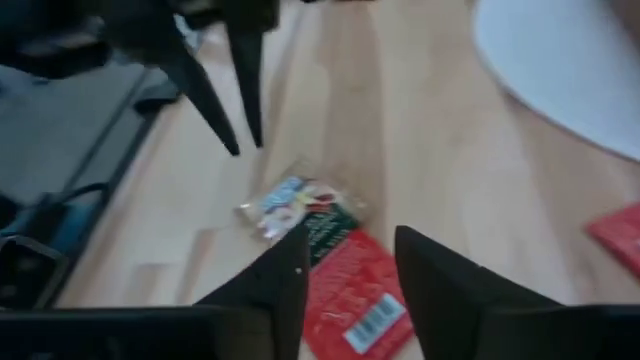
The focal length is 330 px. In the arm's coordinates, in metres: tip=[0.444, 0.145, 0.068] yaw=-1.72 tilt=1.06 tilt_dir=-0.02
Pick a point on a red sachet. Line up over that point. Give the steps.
Red sachet: pixel (358, 328)
Going straight down, the gripper lands at: (374, 309)
Gap right in the image ~ -0.009 m
Gap up in the image ~ -0.008 m
Image right, in the arm's axes = (cos(yaw), sin(yaw)) = (cos(-1.72), sin(-1.72)) = (-0.149, -0.989)
Image up, in the arm's axes = (-sin(yaw), cos(yaw)) = (0.989, -0.149)
Move = gap right * image right + gap up * image up = -0.009 * (-0.149, -0.989) + (-0.008) * (0.989, -0.149) = (-0.007, 0.010) m
Goal = tip + move = (0.444, 0.145) + (-0.007, 0.010) = (0.437, 0.155) m
Length of the move = sqrt((-0.007)**2 + 0.010**2) = 0.012 m
Lined up before moving (within 0.02 m)? 0.012 < 0.02, so yes
